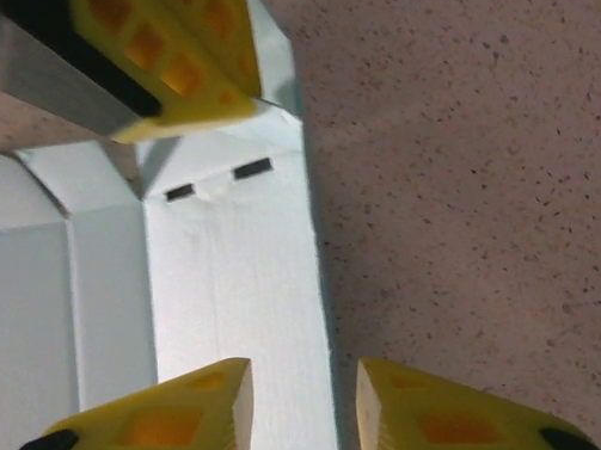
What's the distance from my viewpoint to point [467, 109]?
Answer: Approximately 8.7 in.
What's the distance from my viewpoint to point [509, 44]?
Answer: Approximately 8.7 in.
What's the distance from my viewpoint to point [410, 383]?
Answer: Approximately 3.1 in.
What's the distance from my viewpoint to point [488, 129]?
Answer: Approximately 8.7 in.
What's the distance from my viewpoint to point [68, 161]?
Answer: Approximately 9.1 in.
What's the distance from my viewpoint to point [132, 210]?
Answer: Approximately 9.0 in.
